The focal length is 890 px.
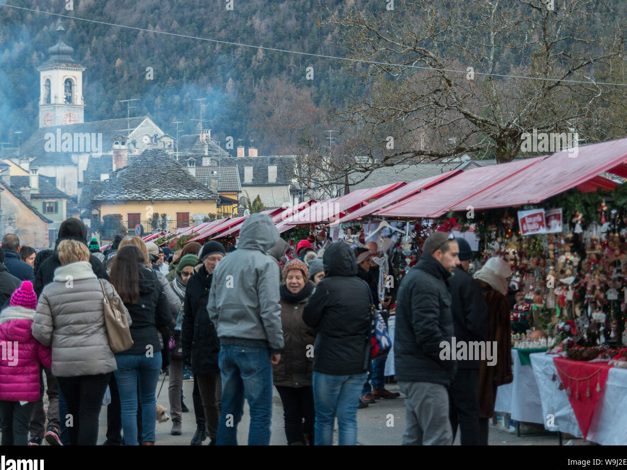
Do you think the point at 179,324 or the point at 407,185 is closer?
the point at 179,324

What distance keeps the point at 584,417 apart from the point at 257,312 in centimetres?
282

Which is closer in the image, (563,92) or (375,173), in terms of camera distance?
(563,92)

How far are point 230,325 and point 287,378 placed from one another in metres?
0.88

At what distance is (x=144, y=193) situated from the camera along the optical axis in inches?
2681

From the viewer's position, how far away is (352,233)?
14.6 metres

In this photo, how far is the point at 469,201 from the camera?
8600 mm

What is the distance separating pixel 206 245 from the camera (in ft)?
25.3

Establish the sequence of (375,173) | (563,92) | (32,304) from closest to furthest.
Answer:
1. (32,304)
2. (563,92)
3. (375,173)

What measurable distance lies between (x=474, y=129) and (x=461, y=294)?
1335cm

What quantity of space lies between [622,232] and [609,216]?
6.9 inches

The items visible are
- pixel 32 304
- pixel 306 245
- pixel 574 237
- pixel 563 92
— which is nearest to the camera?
pixel 32 304

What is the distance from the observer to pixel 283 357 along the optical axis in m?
7.13

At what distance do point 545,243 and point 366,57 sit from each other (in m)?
12.8

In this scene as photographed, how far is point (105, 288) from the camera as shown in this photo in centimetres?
647

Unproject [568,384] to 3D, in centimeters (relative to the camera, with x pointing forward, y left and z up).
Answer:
(735, -211, -124)

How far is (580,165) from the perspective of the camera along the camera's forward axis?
7490 mm

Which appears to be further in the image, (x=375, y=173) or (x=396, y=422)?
(x=375, y=173)

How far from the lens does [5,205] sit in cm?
7960

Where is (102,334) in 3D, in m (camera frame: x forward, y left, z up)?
(6.38, 1.51, -0.72)

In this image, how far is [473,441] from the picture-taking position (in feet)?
20.9

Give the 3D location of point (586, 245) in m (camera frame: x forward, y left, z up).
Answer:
(7.87, -2.41, -0.09)

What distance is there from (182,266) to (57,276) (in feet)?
8.63
